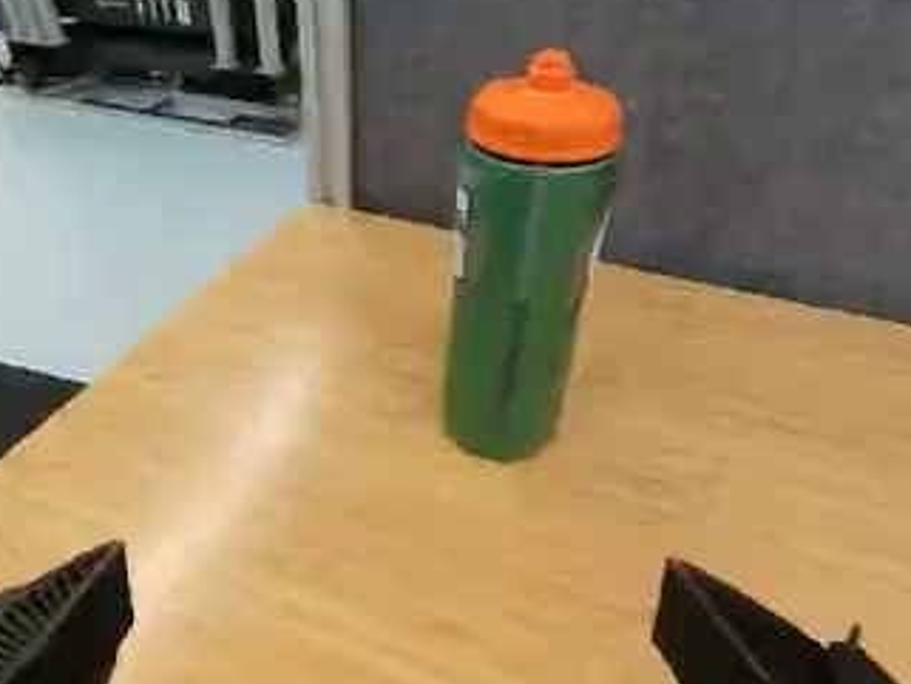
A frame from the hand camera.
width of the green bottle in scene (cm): 6.7
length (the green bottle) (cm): 21.9
